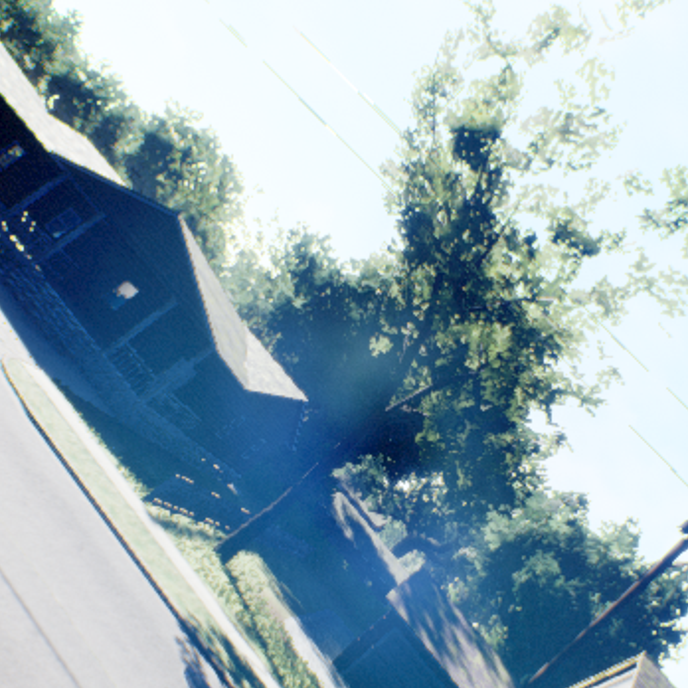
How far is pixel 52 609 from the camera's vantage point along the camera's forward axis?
8.98 metres

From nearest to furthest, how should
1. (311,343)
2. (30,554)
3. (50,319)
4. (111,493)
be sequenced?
(30,554), (111,493), (50,319), (311,343)

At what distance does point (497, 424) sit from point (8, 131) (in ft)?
122

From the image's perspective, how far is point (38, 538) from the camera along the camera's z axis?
10458 millimetres

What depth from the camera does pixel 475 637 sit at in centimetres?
2807

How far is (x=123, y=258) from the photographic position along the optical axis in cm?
3258

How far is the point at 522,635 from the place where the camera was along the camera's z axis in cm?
5145

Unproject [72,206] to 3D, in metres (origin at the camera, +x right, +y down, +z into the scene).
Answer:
(-13.25, -6.36, 33.92)

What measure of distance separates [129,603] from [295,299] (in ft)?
149

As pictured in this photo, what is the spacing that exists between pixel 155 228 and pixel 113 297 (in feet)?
32.6

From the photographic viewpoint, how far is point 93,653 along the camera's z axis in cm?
896

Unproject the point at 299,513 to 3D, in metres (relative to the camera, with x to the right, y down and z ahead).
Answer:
(-3.31, 13.05, 46.94)

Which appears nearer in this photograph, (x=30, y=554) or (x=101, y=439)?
(x=30, y=554)

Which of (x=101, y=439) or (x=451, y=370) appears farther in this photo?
(x=451, y=370)

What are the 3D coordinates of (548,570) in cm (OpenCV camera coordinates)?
(1883, 2083, 5420)

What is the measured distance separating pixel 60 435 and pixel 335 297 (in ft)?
111

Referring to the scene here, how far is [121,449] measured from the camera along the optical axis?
68.7ft

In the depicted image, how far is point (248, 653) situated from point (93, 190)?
66.5 ft

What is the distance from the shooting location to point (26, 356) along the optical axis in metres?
19.3

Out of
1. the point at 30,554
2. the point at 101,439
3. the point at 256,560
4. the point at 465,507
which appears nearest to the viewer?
the point at 30,554

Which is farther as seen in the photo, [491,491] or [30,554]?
[491,491]

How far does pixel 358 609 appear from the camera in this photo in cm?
4506

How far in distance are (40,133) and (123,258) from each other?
25.7 ft
